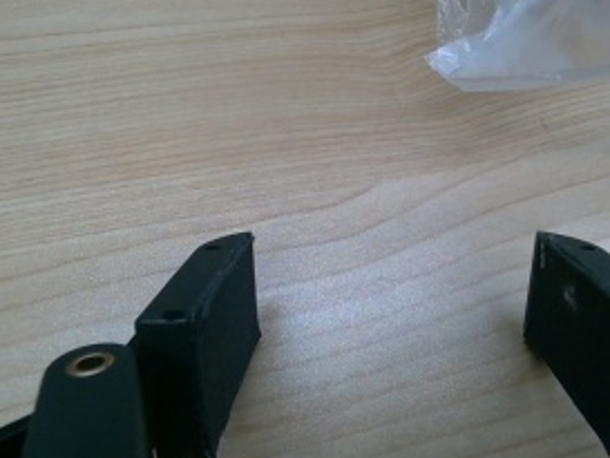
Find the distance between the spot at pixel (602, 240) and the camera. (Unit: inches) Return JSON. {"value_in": 4.5}
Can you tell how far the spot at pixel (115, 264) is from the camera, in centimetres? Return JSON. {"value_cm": 12.0}
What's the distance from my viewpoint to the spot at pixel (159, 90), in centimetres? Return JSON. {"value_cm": 15.1}
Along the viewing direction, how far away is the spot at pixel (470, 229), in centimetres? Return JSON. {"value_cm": 11.8}
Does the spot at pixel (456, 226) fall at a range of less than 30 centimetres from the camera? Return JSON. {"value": true}
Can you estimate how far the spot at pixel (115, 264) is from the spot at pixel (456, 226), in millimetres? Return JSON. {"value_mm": 84}
